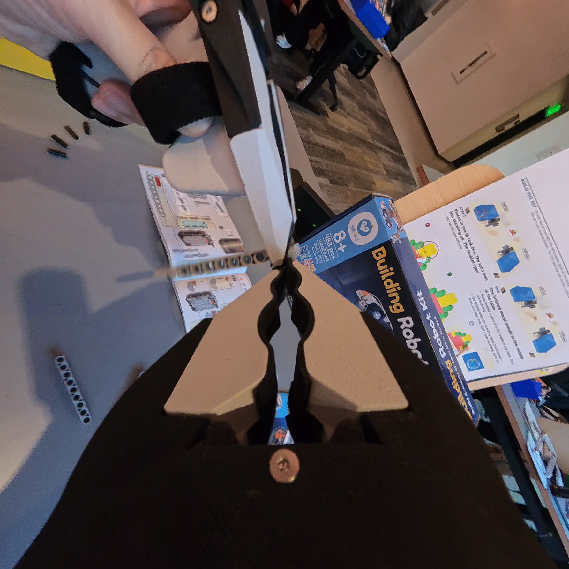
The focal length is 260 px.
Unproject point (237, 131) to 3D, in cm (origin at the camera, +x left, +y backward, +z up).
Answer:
(1.9, -10.6, 6.2)

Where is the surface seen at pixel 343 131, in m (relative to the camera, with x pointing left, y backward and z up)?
(-0.654, -2.817, 1.677)

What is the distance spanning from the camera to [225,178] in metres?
0.124

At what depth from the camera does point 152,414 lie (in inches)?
2.50

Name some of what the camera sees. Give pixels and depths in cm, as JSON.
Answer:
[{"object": "grey holed beam", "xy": [73, 390], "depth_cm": 25.5}]

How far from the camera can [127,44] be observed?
0.330 ft

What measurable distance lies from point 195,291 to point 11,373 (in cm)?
19.2

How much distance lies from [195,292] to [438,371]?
13.08 inches

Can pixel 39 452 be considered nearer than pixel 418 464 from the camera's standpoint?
No

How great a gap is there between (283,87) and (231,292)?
2501mm

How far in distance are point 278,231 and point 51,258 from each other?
0.943ft

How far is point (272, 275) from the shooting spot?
0.398ft

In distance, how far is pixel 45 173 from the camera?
0.987 feet

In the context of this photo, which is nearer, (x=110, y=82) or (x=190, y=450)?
(x=190, y=450)

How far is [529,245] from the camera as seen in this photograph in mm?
361

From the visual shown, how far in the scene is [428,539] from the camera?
1.60 inches

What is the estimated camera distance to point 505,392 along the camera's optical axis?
1.346 metres

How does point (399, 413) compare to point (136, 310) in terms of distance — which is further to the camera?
point (136, 310)
